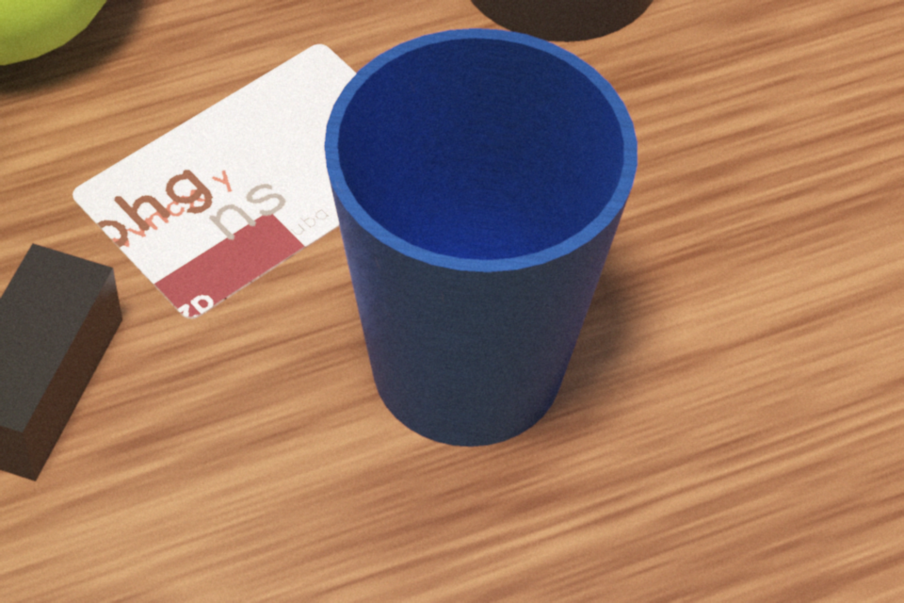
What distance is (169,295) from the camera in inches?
20.85

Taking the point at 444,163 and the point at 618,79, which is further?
the point at 618,79

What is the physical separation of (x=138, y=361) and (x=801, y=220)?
18.0 centimetres

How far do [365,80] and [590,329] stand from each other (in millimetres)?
105

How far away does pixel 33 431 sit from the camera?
19.13 inches

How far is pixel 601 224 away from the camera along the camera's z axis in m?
0.44

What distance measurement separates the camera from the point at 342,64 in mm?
577

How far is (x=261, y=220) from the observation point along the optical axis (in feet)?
1.79

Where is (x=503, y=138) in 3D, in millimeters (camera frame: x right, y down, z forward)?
(12, -39, 489)

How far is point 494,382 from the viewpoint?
47.6 cm

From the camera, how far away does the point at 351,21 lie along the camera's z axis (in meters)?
0.59

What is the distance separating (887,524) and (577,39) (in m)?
0.17

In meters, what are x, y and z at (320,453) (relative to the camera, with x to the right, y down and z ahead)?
(-0.032, 0.037, 0.504)

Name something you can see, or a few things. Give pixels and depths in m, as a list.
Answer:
- block (50, 350): 0.493 m
- card (227, 187): 0.551 m

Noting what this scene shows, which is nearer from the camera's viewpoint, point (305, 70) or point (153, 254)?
point (153, 254)

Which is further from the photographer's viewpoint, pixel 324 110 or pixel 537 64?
pixel 324 110

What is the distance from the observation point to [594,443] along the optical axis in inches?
20.02

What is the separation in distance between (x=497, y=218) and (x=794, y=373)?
86 millimetres
